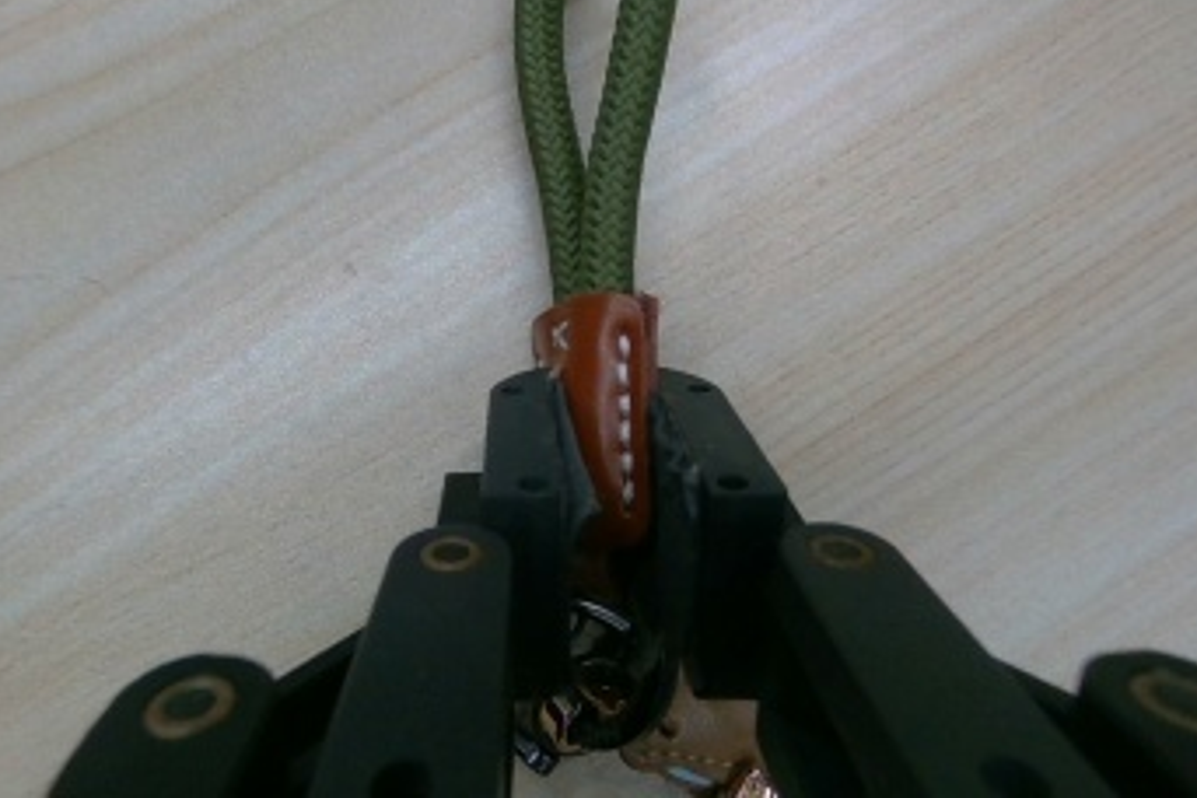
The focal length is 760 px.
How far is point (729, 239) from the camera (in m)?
0.12
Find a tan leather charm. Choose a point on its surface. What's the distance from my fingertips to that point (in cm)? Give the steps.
Where the fingertips would meet: at (603, 428), depth ≈ 11.4 cm
Tan leather charm: at (596, 330), depth ≈ 8.6 cm
Forward = object depth - fingertip depth = 8.6 - 11.4 = -2.8 cm
Right of the fingertips ≈ -0.3 cm
Down from the fingertips ≈ -1.3 cm
Total distance = sqrt(forward^2 + right^2 + down^2) = sqrt((-2.8)^2 + (-0.3)^2 + (-1.3)^2) = 3.1 cm
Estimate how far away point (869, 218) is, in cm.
12.0
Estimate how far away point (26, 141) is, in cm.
11.8
